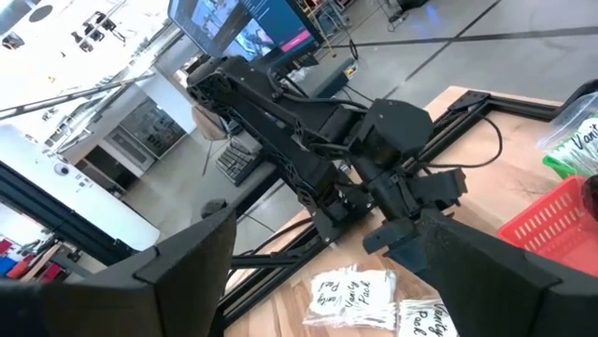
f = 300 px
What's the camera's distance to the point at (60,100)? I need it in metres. Close to 3.695 m.
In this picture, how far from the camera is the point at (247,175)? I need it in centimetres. That's 105.3 cm.
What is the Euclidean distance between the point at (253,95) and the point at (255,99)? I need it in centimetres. Straight line: 0.8 cm.
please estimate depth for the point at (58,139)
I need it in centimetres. Estimated at 394.3 cm.
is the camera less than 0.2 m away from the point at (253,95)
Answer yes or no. no
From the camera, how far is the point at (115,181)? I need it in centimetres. It's about 458.8 cm away.
